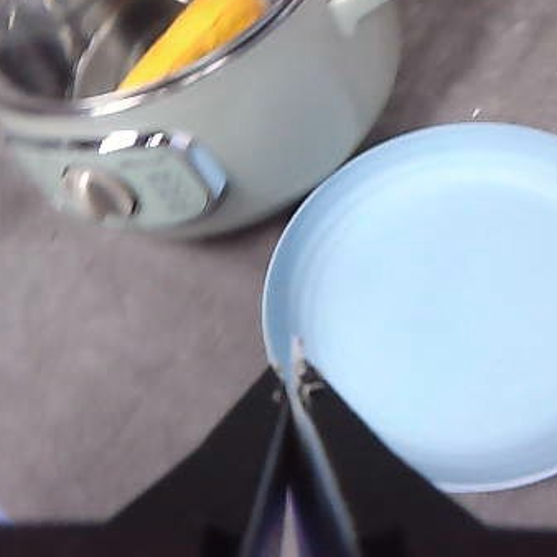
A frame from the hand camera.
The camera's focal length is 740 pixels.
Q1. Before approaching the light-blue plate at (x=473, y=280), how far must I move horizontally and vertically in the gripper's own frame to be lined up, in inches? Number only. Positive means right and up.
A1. +3.7, -3.5

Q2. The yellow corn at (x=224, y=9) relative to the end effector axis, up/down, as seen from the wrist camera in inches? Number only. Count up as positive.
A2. +1.5

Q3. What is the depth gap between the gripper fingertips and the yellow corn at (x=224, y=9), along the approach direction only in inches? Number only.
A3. 13.8

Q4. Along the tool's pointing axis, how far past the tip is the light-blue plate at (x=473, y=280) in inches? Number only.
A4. 9.3

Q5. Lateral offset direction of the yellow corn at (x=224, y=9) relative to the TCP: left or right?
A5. left

